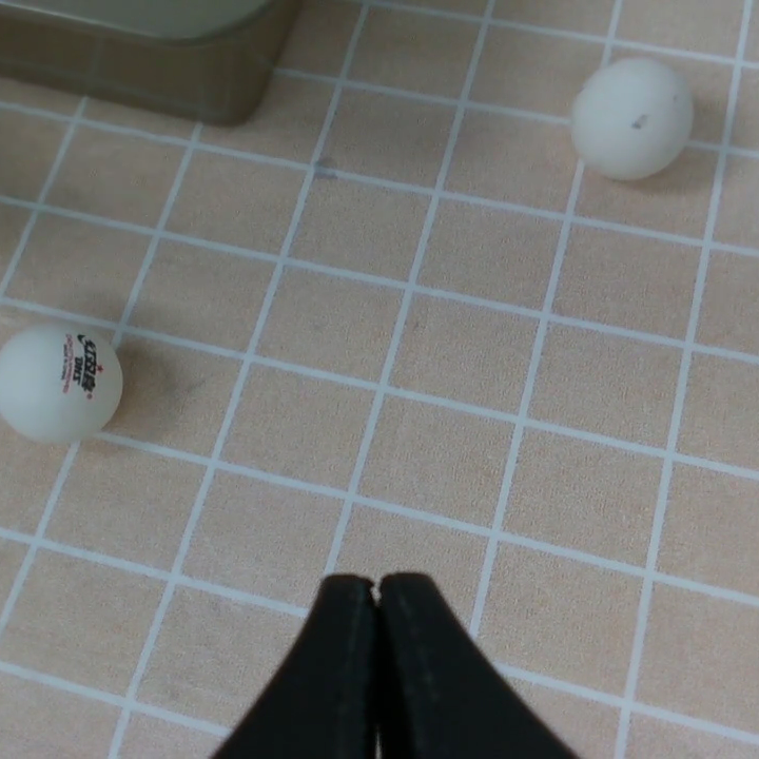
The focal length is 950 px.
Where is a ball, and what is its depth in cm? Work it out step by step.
Position in the image: (631, 103)
Endpoints: (571, 119), (693, 119)
Span in pixels = 693 - 571 = 122 px
Physical span: about 3.9 cm
Depth = focal length * physical span / span in pixels = 950 * 3.9 / 122 = 30.4 cm
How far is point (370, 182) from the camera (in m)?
0.35
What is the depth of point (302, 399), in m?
0.32
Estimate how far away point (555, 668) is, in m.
0.29
